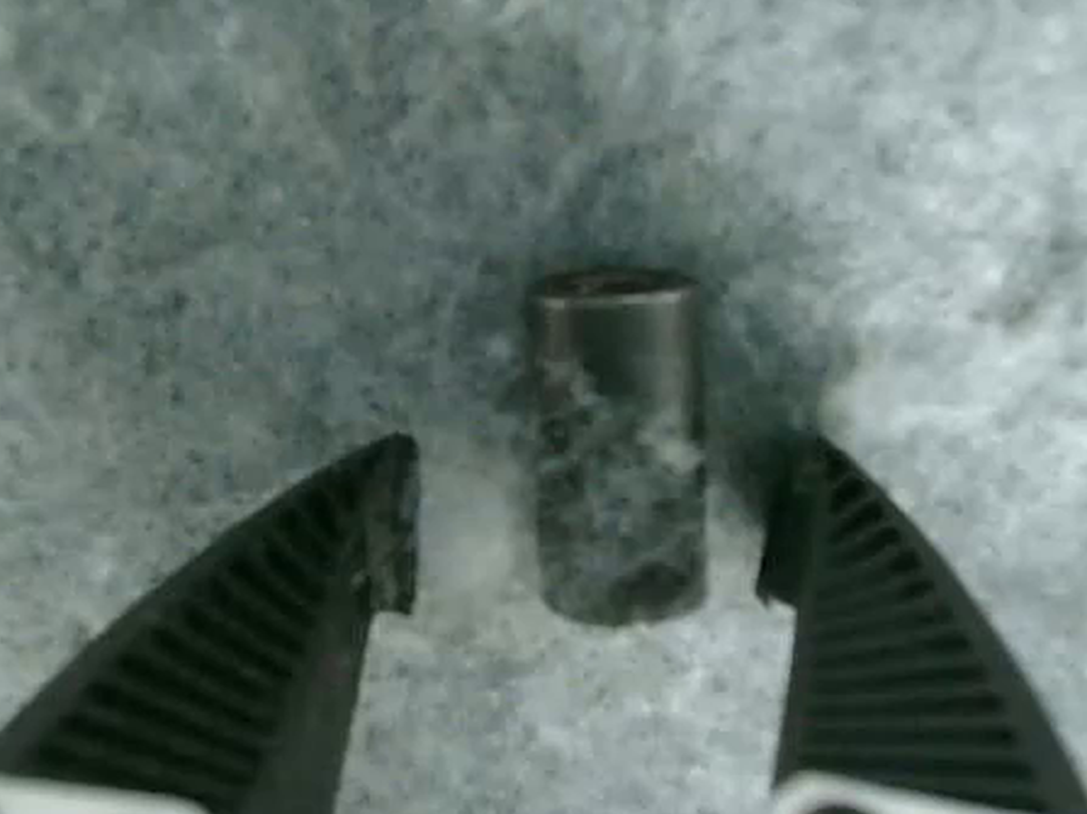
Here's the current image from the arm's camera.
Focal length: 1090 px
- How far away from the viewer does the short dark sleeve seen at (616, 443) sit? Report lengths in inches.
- ~4.3 in
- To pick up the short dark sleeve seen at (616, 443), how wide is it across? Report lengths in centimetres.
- ~1.7 cm
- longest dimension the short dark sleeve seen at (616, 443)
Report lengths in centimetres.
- ~3.7 cm
